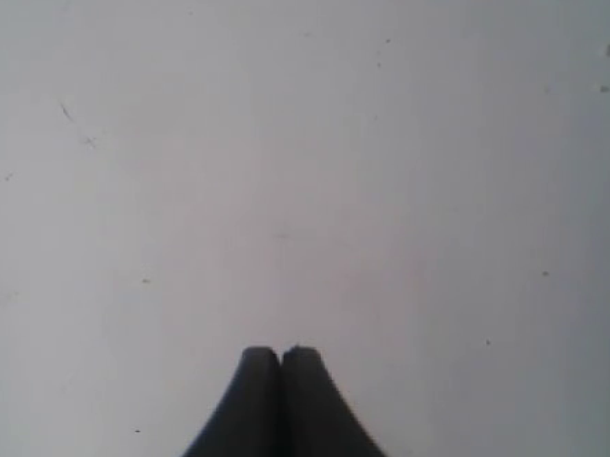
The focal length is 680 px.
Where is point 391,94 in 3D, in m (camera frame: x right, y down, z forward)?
(0.036, -0.057, 0.287)

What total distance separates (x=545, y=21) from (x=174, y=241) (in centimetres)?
18.1

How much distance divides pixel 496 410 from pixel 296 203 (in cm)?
11.9

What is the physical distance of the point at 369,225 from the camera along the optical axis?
0.935ft

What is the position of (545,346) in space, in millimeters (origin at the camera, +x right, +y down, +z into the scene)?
(99, 49, 288)

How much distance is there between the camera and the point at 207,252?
0.280 m

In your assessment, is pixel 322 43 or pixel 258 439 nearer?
pixel 258 439

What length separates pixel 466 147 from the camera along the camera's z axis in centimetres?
28.8

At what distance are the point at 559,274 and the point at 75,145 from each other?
20.8 cm

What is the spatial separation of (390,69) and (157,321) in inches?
5.64

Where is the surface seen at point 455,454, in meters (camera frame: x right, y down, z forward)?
(0.061, 0.093, 0.285)

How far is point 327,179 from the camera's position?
28.4 centimetres

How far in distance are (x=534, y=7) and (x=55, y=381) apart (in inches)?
9.95

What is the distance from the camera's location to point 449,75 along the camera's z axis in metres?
0.288

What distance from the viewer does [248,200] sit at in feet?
0.924

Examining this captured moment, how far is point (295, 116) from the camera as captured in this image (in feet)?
0.931

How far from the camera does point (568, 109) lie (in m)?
0.291

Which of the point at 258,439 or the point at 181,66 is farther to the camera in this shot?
the point at 181,66

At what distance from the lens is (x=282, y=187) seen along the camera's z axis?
0.928 feet

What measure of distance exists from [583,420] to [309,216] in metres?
0.140
